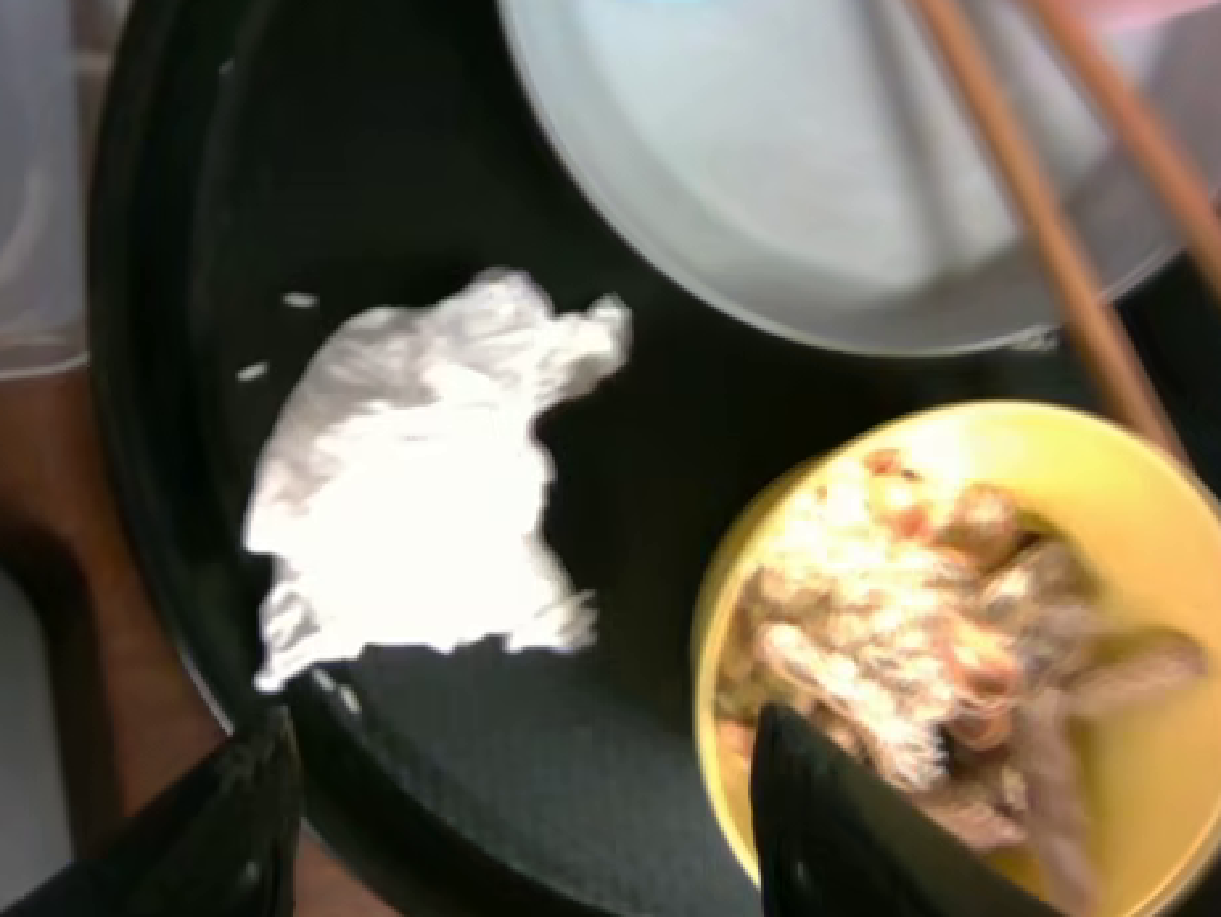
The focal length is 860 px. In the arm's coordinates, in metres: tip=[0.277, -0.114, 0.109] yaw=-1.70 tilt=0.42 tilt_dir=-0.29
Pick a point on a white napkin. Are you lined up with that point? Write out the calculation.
White napkin: pixel (405, 471)
Spot straight below the gripper: (498, 584)
Error right in the picture ≈ -0.019 m
Error up in the picture ≈ 0.025 m
Picture right, in the arm's axes = (cos(yaw), sin(yaw)) = (cos(-1.70), sin(-1.70)) = (-0.129, -0.992)
Picture up, in the arm's axes = (-sin(yaw), cos(yaw)) = (0.992, -0.129)
Move = error right × picture right + error up × picture up = -0.019 × (-0.129, -0.992) + 0.025 × (0.992, -0.129) = (0.027, 0.016) m
New position = tip + move = (0.277, -0.114) + (0.027, 0.016) = (0.304, -0.098) m
Distance to move = √(0.027² + 0.016²) = 0.031 m
Lined up (within 0.02 m)? 0.031 ≥ 0.02, so no
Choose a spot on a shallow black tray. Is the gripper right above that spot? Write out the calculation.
Shallow black tray: pixel (329, 167)
Spot straight below the gripper: (498, 584)
Error right in the picture ≈ -0.039 m
Error up in the picture ≈ 0.094 m
Picture right, in the arm's axes = (cos(yaw), sin(yaw)) = (cos(-1.70), sin(-1.70)) = (-0.129, -0.992)
Picture up, in the arm's axes = (-sin(yaw), cos(yaw)) = (0.992, -0.129)
Move = error right × picture right + error up × picture up = -0.039 × (-0.129, -0.992) + 0.094 × (0.992, -0.129) = (0.098, 0.027) m
New position = tip + move = (0.277, -0.114) + (0.098, 0.027) = (0.375, -0.087) m
Distance to move = √(0.098² + 0.027²) = 0.102 m
Lined up (within 0.02 m)? 0.102 ≥ 0.02, so no
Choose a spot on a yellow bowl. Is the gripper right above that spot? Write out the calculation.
Yellow bowl: pixel (1174, 759)
Spot straight below the gripper: (498, 584)
Error right in the picture ≈ 0.148 m
Error up in the picture ≈ -0.038 m
Picture right, in the arm's axes = (cos(yaw), sin(yaw)) = (cos(-1.70), sin(-1.70)) = (-0.129, -0.992)
Picture up, in the arm's axes = (-sin(yaw), cos(yaw)) = (0.992, -0.129)
Move = error right × picture right + error up × picture up = 0.148 × (-0.129, -0.992) + (-0.038) × (0.992, -0.129) = (-0.057, -0.142) m
New position = tip + move = (0.277, -0.114) + (-0.057, -0.142) = (0.220, -0.256) m
Distance to move = √((-0.057)² + (-0.142)²) = 0.153 m
Lined up (within 0.02 m)? 0.153 ≥ 0.02, so no
